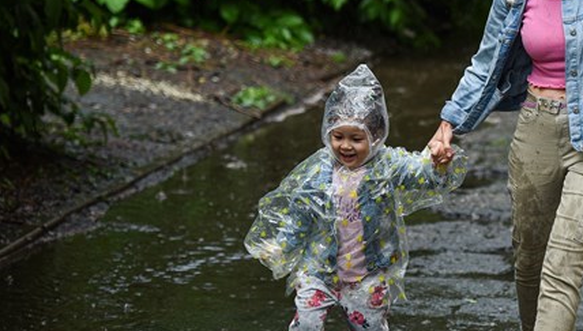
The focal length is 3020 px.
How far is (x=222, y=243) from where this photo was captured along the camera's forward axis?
1428 centimetres

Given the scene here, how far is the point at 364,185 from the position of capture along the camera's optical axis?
33.0 feet

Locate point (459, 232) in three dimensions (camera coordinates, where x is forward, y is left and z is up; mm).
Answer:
(14664, -818, -325)

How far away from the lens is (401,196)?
33.6ft

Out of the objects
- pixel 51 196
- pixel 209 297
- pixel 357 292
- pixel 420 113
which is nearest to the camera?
pixel 357 292

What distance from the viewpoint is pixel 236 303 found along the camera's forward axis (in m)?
12.6

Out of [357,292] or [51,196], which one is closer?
[357,292]

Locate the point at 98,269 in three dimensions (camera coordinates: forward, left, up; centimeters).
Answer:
(1348, 86, -46)

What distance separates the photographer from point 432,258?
13813mm

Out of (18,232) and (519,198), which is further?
(18,232)

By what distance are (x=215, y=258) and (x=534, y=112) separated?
3903 millimetres

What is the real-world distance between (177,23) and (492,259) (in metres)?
9.45

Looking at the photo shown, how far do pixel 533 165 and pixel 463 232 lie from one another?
4512 millimetres

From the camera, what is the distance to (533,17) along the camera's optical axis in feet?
33.1

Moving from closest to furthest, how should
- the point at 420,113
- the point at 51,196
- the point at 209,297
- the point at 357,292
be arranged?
the point at 357,292 < the point at 209,297 < the point at 51,196 < the point at 420,113

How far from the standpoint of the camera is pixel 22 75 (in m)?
15.4

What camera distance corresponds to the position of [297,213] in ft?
33.4

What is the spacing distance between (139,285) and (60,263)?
0.70 meters

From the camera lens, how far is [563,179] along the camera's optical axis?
33.4ft

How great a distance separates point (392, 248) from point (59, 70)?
577 centimetres

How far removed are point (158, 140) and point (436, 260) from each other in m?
4.42

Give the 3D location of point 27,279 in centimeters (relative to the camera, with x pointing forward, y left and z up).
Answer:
(1314, 114, -50)

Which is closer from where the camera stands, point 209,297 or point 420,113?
point 209,297
